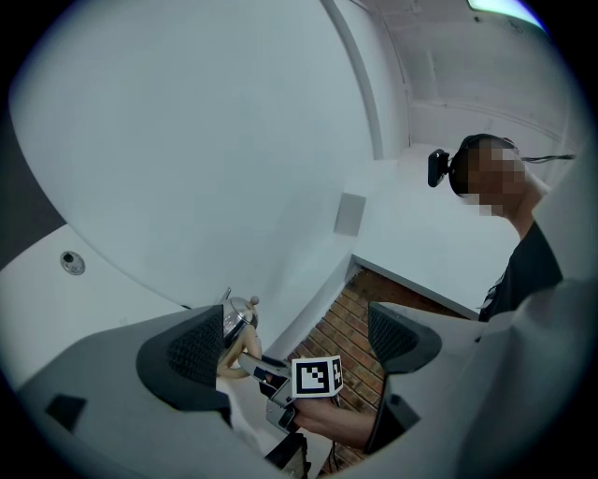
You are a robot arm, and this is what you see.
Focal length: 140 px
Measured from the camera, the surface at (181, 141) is 254 mm away.
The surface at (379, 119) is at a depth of 656 mm.
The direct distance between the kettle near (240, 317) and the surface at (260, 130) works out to 533 mm.
